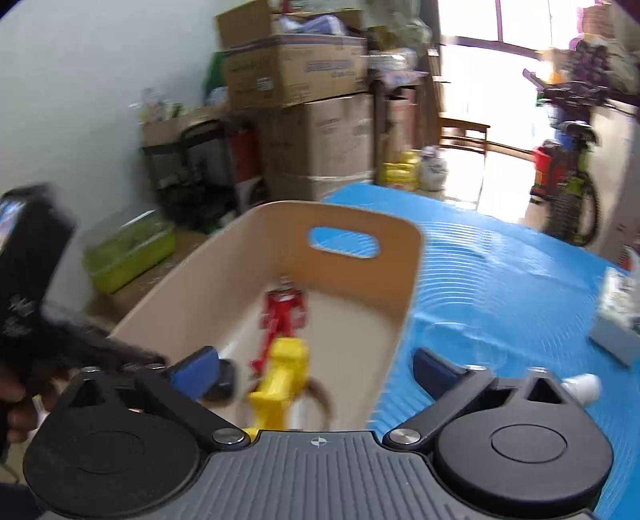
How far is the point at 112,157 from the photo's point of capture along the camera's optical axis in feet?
2.935

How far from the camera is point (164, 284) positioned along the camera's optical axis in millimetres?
244

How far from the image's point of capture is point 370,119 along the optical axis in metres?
1.090

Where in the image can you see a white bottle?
[582,386]

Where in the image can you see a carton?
(616,315)

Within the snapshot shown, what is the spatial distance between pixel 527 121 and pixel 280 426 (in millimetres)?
3234

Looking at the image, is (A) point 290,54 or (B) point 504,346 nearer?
(B) point 504,346

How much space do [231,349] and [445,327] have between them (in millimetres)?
250

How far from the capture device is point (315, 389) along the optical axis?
27.4 centimetres

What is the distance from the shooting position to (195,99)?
3.633 feet

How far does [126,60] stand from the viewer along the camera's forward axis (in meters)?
0.753

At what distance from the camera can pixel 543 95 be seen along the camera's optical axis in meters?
0.756

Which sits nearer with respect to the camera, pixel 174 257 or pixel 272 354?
pixel 272 354

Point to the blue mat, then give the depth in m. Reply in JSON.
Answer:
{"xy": [499, 288], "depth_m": 0.368}

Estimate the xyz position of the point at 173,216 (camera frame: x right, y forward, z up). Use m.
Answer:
(-0.572, 1.057, 0.254)

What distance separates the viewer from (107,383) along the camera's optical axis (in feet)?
0.236

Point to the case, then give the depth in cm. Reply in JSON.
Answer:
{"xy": [225, 386], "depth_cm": 26.8}

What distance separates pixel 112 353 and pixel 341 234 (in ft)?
1.343

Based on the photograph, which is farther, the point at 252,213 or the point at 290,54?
the point at 290,54

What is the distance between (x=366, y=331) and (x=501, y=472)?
294 mm

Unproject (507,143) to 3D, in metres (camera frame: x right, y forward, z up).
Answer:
(1.900, 2.337, 1.393)
